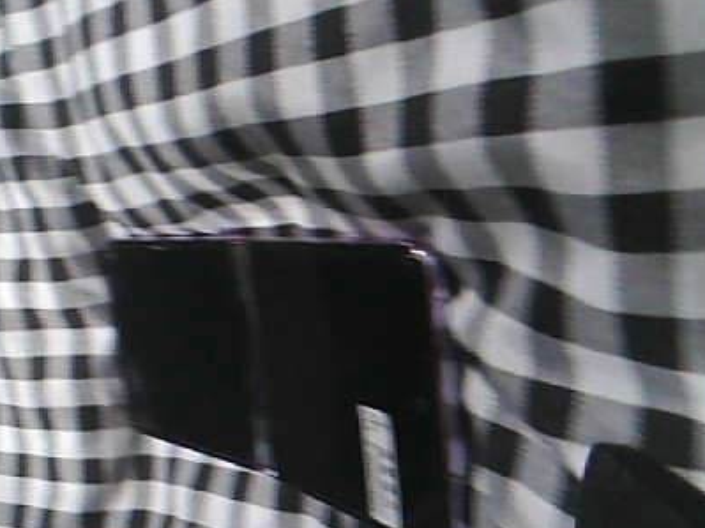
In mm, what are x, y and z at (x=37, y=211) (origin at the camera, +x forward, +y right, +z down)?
(330, -122, -21)

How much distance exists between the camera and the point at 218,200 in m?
0.261

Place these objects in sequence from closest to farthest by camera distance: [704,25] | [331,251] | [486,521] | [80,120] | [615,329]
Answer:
[704,25], [615,329], [486,521], [331,251], [80,120]

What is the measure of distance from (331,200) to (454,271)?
3.8 cm

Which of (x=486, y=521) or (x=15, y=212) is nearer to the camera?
(x=486, y=521)

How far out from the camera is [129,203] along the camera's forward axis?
0.956 feet

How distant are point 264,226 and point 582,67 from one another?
12.8 cm

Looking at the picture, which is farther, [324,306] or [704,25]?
[324,306]

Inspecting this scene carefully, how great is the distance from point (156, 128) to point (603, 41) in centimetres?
13.5

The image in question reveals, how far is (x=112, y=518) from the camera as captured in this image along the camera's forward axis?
12.81 inches

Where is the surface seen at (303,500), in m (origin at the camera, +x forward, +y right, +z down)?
(0.266, -0.015, 0.074)

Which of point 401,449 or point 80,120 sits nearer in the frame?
point 401,449

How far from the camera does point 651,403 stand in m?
0.161

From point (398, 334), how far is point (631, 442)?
68mm

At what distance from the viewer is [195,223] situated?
28.0 cm

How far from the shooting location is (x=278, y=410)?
0.258 meters

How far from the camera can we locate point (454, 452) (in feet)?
0.682

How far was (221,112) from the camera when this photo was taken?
220 mm

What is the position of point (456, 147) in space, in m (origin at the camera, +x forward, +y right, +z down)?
(0.174, 0.020, -0.023)

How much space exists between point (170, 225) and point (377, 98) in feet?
0.405

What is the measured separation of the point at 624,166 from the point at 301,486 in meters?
0.143

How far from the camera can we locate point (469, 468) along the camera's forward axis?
205 mm

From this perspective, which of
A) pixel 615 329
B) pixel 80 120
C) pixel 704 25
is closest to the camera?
pixel 704 25
